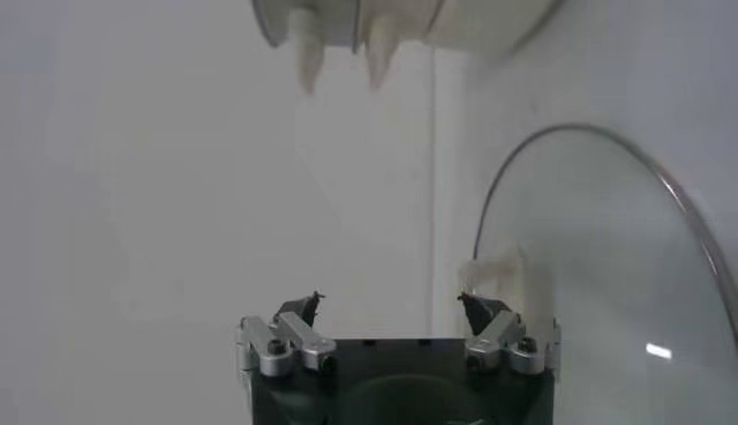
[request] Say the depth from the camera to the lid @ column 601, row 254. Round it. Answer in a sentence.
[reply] Measured from the camera, the lid @ column 601, row 254 is 9 inches away.
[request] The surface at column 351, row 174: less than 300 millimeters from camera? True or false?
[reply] false
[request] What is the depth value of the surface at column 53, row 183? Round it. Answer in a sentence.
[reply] The distance between the lens and the surface at column 53, row 183 is 21 inches.
